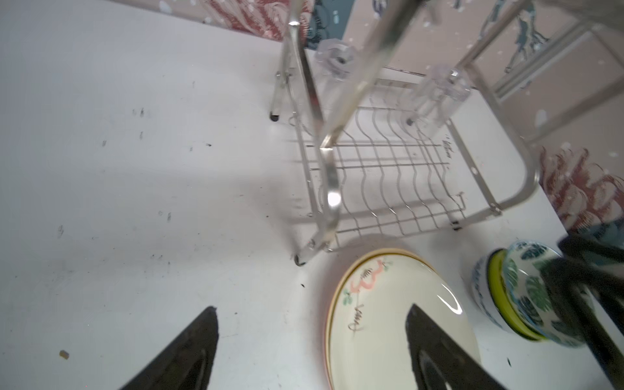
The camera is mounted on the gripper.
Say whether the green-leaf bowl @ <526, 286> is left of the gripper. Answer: No.
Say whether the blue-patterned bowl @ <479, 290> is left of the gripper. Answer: No.
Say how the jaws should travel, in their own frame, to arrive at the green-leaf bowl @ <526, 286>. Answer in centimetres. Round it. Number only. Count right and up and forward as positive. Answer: [33, -19, 17]
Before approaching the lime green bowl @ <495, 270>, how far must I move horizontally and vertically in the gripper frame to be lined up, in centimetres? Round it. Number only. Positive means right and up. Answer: [27, -15]
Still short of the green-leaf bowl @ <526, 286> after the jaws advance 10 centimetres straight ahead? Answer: Yes.
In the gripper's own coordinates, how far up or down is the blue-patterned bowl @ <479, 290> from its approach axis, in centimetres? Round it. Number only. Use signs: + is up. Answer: -18
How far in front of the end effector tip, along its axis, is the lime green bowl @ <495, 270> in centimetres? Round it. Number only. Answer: 17
